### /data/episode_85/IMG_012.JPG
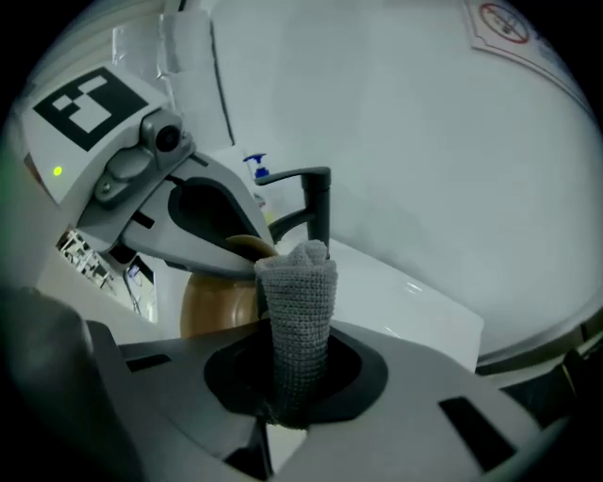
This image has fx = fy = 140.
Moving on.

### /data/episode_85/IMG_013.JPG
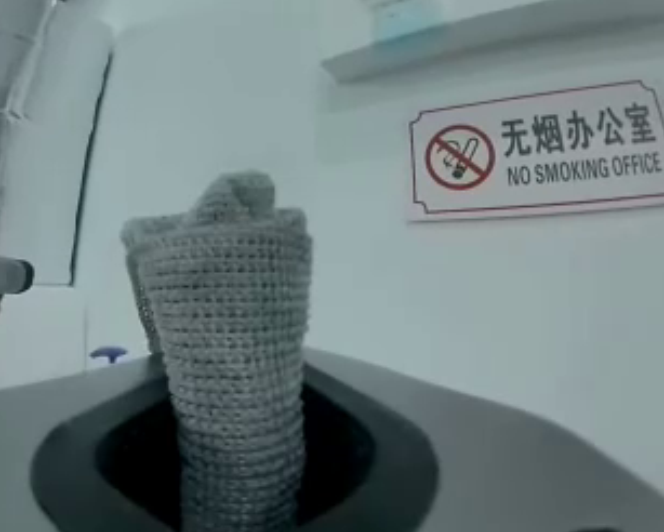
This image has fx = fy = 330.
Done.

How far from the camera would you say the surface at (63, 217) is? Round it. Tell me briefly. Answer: 54 centimetres.
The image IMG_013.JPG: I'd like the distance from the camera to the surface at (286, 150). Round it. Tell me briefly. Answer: Maybe 39 centimetres.
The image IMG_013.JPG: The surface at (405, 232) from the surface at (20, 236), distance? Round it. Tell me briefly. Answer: 69 centimetres
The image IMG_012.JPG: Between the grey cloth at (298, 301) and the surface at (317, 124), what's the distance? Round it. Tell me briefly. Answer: Approximately 30 centimetres.
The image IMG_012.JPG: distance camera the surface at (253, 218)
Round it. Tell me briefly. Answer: 11 centimetres.
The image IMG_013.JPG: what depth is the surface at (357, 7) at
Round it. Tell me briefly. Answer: About 30 centimetres from the camera.
